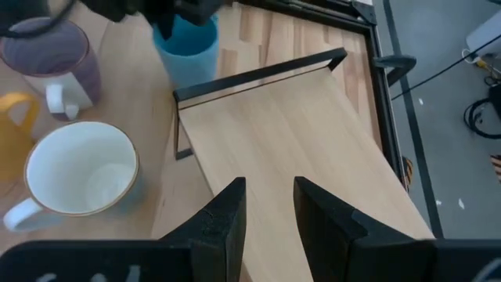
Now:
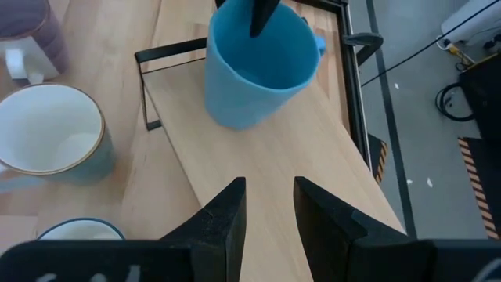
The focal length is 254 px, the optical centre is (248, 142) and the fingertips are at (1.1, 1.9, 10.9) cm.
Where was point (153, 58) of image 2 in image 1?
[192, 96]
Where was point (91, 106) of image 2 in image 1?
[126, 142]
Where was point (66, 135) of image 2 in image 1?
[99, 166]
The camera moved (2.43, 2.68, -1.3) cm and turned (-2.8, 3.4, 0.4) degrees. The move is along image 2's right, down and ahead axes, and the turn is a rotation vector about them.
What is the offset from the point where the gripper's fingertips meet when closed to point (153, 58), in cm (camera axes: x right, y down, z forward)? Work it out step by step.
Same point in image 1: (192, 96)
Lens distortion: small
Without the rotation = (192, 96) rotated by (2.8, -3.4, -0.4) degrees = (175, 83)
Disparity in y = 83 − 58 = 25 px
Pixels from centre = 83 − 142 = -59 px
Depth = (focal length × move down − pixels from centre × move ahead) ÷ disparity = (254 × 2.68 − (-59) × (-1.3)) ÷ 25 = (680.72 − 76.7) ÷ 25 = 604.02 ÷ 25 = 24.2 cm
Right of the camera ≈ -9.2 cm
Down from the camera ≈ -8.1 cm
From the fingertips = (right, down, depth) − fingertips = (-9.2, -8.1, 24.2) − (1.1, 1.9, 10.9) = (-10.3, -10.0, 13.3) cm
Between the fingers? no
